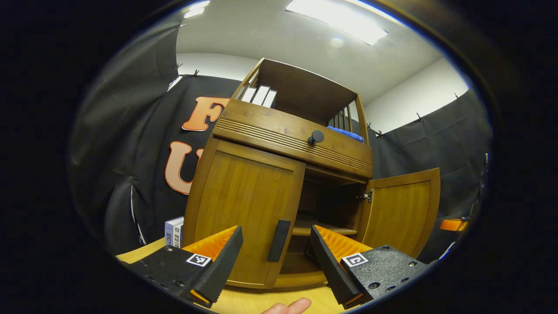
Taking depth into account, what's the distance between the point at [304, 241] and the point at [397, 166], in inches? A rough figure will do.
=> approx 39 in
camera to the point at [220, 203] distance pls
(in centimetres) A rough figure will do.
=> Somewhere near 30 cm.
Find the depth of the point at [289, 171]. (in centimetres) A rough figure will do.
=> The depth is 37 cm.
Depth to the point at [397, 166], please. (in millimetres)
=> 852 mm from the camera.
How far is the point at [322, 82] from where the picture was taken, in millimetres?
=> The depth is 652 mm.
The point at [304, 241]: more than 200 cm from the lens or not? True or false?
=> false
